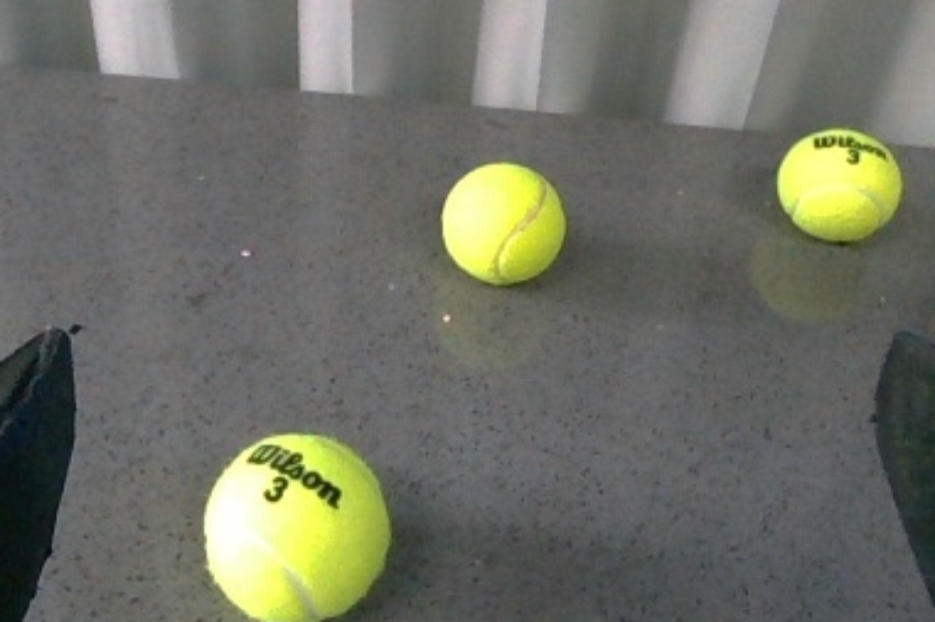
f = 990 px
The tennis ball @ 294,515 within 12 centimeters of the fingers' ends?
Nope.
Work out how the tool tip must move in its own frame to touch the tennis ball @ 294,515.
3.8 centimeters to the left; 20.6 centimeters down; 15.8 centimeters forward.
